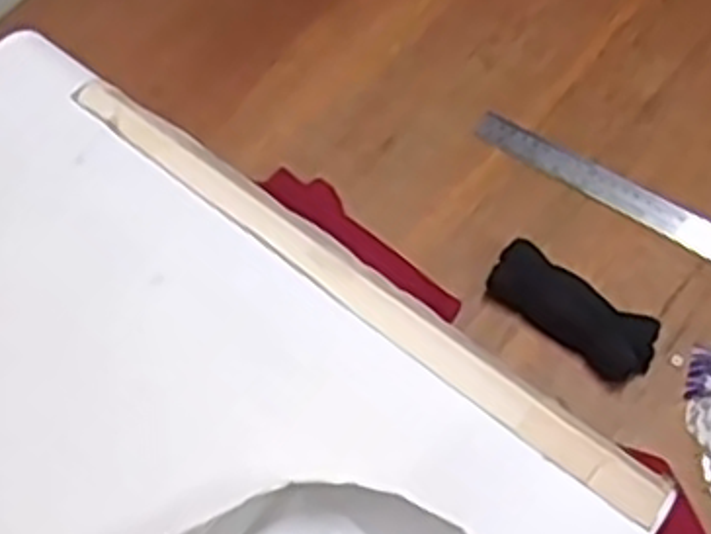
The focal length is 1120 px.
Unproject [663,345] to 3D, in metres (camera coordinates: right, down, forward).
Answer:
(0.227, 0.058, 0.809)

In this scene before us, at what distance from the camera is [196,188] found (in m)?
0.68

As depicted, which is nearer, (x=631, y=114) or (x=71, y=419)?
(x=71, y=419)

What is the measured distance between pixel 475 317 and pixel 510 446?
0.23 m

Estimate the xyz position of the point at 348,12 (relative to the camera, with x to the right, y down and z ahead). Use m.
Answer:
(-0.005, -0.217, 0.952)

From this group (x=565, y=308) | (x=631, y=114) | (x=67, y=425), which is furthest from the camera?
(x=631, y=114)

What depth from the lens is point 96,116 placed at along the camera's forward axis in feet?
2.33

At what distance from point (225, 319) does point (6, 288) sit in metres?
0.13

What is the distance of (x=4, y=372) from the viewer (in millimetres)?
641

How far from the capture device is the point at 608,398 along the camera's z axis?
0.79m

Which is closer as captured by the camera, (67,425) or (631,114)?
(67,425)

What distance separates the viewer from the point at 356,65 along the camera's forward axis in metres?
0.93

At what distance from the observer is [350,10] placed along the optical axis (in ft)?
3.13

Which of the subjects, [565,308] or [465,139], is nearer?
[565,308]

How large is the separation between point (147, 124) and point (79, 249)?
0.09m

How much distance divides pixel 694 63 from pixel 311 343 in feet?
1.59

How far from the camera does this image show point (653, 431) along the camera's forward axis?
777 millimetres

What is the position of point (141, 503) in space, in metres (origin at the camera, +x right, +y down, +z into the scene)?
(-0.109, 0.122, 0.607)

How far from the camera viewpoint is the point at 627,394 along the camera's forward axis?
0.79 m

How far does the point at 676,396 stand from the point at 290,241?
0.31 metres

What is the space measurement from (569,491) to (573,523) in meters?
0.02

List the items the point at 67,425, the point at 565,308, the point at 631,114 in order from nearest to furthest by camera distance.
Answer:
the point at 67,425 < the point at 565,308 < the point at 631,114

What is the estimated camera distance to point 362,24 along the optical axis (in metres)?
0.95
